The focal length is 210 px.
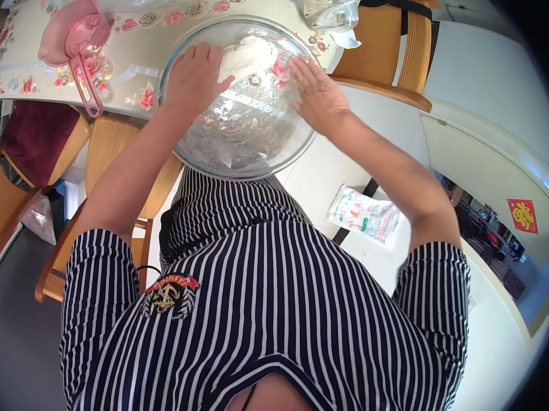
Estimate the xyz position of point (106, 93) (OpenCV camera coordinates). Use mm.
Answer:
(-335, -240, 283)

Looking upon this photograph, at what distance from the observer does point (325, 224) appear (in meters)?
1.768

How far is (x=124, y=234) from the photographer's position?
0.701ft

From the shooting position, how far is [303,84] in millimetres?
344

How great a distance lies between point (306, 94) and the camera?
34.1 centimetres

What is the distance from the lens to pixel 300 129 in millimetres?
426

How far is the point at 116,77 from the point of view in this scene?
0.909 feet

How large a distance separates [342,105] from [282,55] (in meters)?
0.169

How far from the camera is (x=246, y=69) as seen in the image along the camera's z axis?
340mm

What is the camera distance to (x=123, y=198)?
8.21 inches

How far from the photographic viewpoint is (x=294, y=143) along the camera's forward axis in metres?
0.429

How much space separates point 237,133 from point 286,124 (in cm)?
11.0

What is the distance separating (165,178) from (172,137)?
0.542 m

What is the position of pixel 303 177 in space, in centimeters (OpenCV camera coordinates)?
(24.6, -23.8, 175.9)

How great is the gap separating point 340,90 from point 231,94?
22.9 cm

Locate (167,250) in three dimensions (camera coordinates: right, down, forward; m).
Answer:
(-0.179, 0.077, 0.317)

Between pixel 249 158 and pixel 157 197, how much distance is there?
0.524 meters
